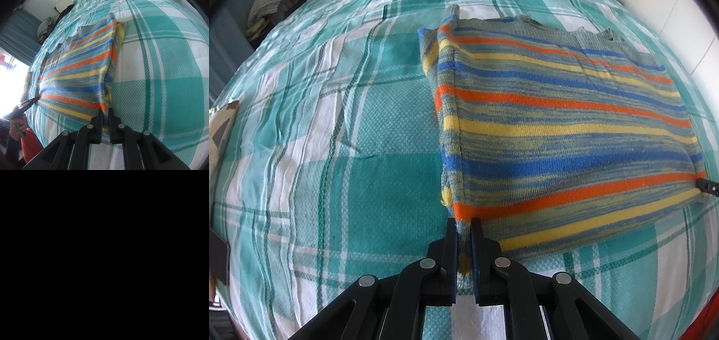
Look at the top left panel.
Q1. Along the viewing direction, how far away is the spot at pixel (91, 109)? Round it.
A1. ~12 cm

Q2. checking depth order, the sweater at (78, 78) or the spot at pixel (165, 134) nearer the camera?
A2. the spot at pixel (165, 134)

Q3. How far does the spot at pixel (74, 90) lie from the point of view of this shot? Round it.
A3. ~14 cm

Q4. For this photo, is the spot at pixel (110, 25) or the spot at pixel (149, 53) closer to the camera?
A4. the spot at pixel (149, 53)

